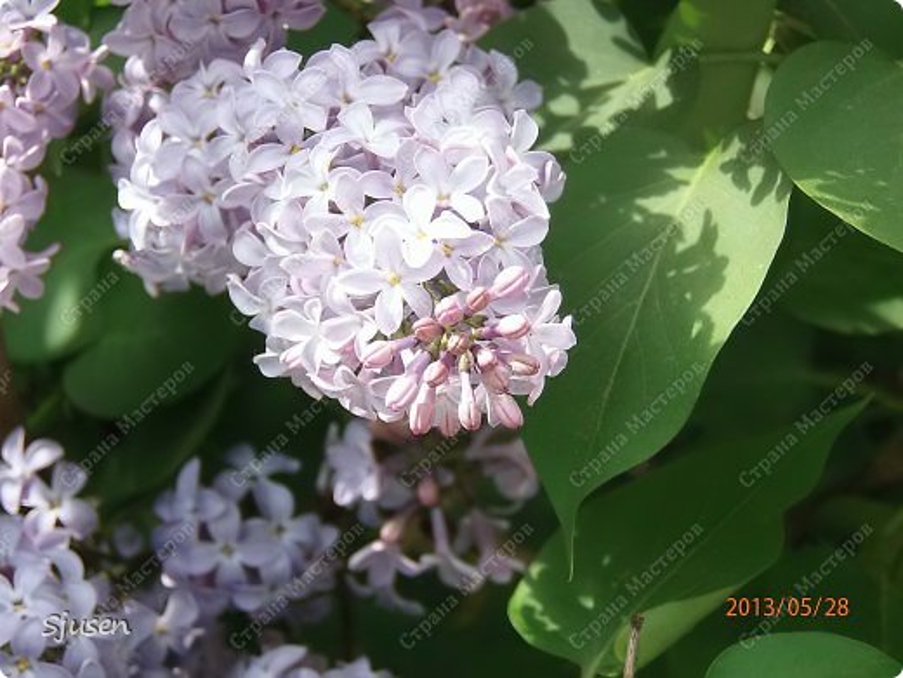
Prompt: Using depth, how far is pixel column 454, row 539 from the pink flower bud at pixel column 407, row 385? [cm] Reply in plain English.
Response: The distance separating pixel column 454, row 539 and the pink flower bud at pixel column 407, row 385 is roughly 12.2 cm.

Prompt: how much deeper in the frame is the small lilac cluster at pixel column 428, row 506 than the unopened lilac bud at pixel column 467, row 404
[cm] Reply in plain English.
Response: Along the optical axis, the small lilac cluster at pixel column 428, row 506 lies beyond the unopened lilac bud at pixel column 467, row 404 by 10.7 cm.

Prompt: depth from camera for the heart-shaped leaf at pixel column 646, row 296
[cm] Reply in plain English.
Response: The heart-shaped leaf at pixel column 646, row 296 is at a depth of 53.3 cm.

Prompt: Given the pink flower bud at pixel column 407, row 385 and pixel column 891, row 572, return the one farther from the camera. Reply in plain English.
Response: Of the pink flower bud at pixel column 407, row 385 and pixel column 891, row 572, the one with the larger depth is pixel column 891, row 572.

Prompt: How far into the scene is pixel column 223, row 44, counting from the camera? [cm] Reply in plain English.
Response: Seen from the camera, pixel column 223, row 44 lies at a depth of 54.0 cm.

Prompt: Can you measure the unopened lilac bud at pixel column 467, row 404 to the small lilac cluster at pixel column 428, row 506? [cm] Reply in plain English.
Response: The unopened lilac bud at pixel column 467, row 404 and the small lilac cluster at pixel column 428, row 506 are 11.0 cm apart.

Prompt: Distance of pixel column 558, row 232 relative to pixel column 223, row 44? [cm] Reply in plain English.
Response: From pixel column 223, row 44 to pixel column 558, row 232 it is 7.8 cm.

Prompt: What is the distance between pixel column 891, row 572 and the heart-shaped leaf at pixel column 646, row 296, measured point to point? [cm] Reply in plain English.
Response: The estimated distance from the heart-shaped leaf at pixel column 646, row 296 to pixel column 891, row 572 is 12.1 cm.

